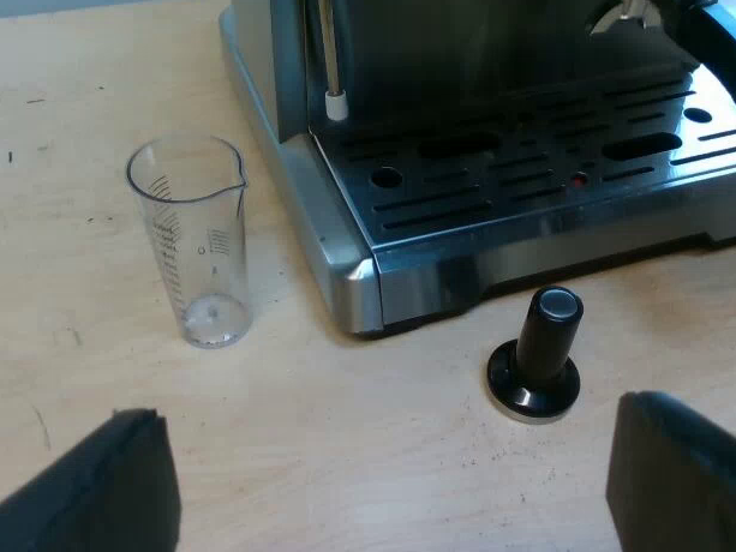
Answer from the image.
A straight line from the drip tray at pixel x=544, y=166 to the desk at pixel x=53, y=106 would be 36.9 cm long.
A straight line from the tamper at pixel x=533, y=370 to the coffee machine at pixel x=460, y=257 would be 7.2 cm long.
A straight line from the surface at x=618, y=97 to the surface at x=231, y=475 would be 35.3 cm long.
A straight line from the surface at x=259, y=219 to the surface at x=144, y=51 would be 23.2 cm long.
A straight line from the surface at x=47, y=438 to the surface at x=5, y=138 would be 26.4 cm long.
The range from the camera to the drip tray at pixel x=544, y=166 is 44.5 cm.
The range from the camera to the desk at pixel x=53, y=106 is 56.0 cm.
The z-distance from the camera to the tamper at pixel x=533, y=370 is 37.0 cm.
